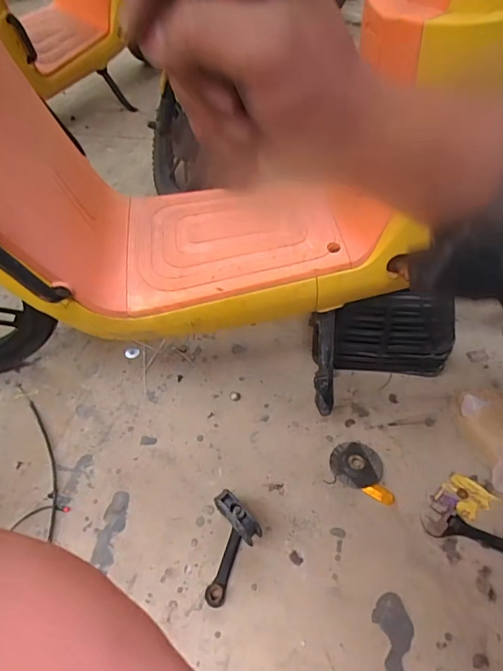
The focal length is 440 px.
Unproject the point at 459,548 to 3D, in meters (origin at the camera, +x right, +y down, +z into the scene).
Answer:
(0.326, 0.333, 0.670)

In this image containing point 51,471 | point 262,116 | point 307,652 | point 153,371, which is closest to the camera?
point 262,116

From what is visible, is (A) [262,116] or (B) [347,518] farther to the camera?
(B) [347,518]

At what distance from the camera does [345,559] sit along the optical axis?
2.171 ft

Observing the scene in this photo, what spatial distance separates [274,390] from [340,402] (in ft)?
0.436

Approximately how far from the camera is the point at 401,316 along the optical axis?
786 millimetres

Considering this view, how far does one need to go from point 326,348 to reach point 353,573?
0.357m

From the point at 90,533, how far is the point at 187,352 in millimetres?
382

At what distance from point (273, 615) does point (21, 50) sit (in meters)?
1.509

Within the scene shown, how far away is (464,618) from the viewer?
60.5 centimetres

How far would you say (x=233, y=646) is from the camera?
0.595 metres

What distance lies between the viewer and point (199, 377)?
904 mm

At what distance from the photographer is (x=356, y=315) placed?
0.795 m

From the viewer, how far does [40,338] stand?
2.906ft

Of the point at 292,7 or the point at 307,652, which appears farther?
the point at 307,652

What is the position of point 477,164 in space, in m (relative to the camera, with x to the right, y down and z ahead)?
(0.118, -0.089, 0.224)

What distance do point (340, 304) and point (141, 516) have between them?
1.566 ft

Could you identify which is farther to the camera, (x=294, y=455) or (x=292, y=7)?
(x=294, y=455)

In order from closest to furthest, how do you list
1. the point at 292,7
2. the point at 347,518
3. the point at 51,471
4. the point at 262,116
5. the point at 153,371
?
the point at 292,7, the point at 262,116, the point at 347,518, the point at 51,471, the point at 153,371

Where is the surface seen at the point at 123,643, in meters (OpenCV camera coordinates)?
(-0.026, 0.064, 0.093)

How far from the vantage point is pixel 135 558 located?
2.215ft

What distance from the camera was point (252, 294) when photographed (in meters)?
0.652

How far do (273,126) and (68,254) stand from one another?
1.540 feet
